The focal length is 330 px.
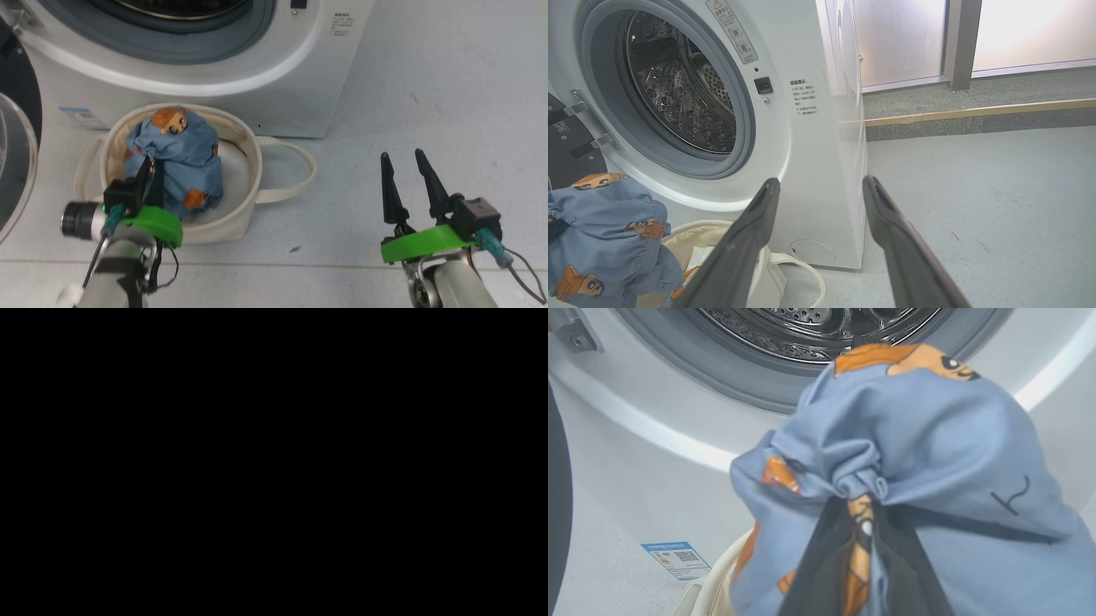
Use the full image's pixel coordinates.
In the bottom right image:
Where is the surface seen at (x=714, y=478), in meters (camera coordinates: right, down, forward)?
(-0.109, 0.016, 0.363)

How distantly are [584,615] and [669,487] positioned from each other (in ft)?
1.20

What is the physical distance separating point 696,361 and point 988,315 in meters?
0.24

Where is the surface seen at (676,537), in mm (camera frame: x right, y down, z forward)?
(-182, 95, 450)

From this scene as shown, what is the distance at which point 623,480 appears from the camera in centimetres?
37.2

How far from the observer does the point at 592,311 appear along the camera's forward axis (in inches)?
10.04

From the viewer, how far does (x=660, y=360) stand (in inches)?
11.29

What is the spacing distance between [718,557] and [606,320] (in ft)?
1.05

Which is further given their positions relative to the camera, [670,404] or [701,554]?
[701,554]

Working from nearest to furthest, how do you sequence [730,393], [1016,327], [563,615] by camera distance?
[1016,327], [730,393], [563,615]

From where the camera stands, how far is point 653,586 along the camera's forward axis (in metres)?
0.59

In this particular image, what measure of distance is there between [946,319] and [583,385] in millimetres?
306

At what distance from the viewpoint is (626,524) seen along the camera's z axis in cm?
43.5

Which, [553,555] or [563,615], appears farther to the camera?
[563,615]

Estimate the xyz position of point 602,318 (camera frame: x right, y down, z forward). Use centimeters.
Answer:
(-16.1, -10.6, 26.0)

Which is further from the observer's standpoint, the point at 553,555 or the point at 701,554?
the point at 701,554

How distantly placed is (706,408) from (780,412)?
0.07 metres

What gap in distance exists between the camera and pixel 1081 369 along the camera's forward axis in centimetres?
24.4

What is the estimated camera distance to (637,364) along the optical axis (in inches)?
11.32

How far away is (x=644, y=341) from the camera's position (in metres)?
0.27

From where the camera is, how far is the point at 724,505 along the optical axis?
0.39m

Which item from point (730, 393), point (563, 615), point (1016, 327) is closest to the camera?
point (1016, 327)

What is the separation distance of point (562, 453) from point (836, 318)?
1.482 feet
